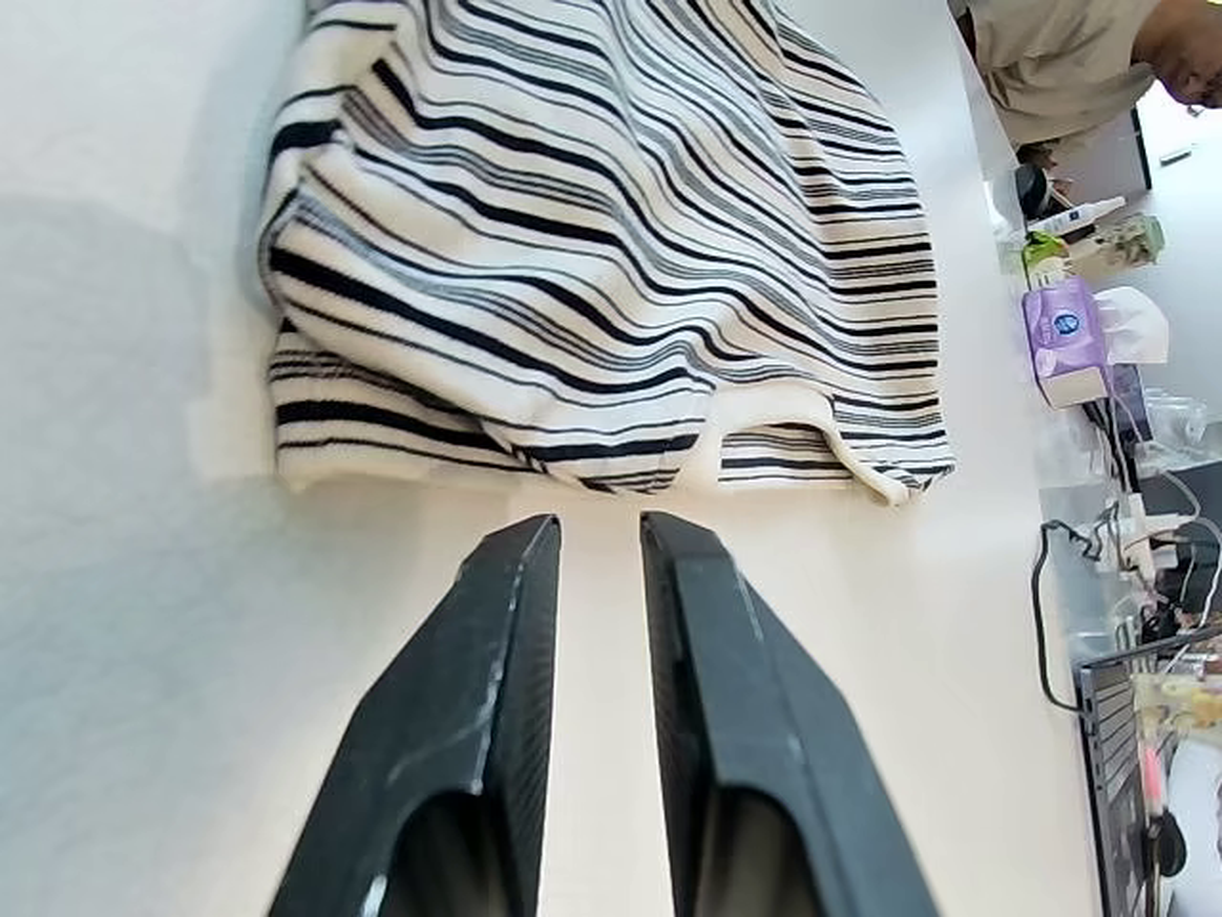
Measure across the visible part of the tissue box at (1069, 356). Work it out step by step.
Physical span: about 14.2 cm
Edges: (1053, 285), (1080, 403)
Span in the image = sqrt((1080 - 1053)^2 + (403 - 285)^2) = 121 px
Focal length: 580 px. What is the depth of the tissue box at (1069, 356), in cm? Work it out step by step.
Depth = focal length * physical span / span in the image = 580 * 14.2 / 121 = 68.1 cm
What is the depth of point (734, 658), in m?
0.062
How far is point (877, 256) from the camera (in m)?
0.289
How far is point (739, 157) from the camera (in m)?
0.230
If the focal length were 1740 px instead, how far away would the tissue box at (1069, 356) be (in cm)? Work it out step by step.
Depth = focal length * physical span / span in the image = 1740 * 14.2 / 121 = 204.2 cm
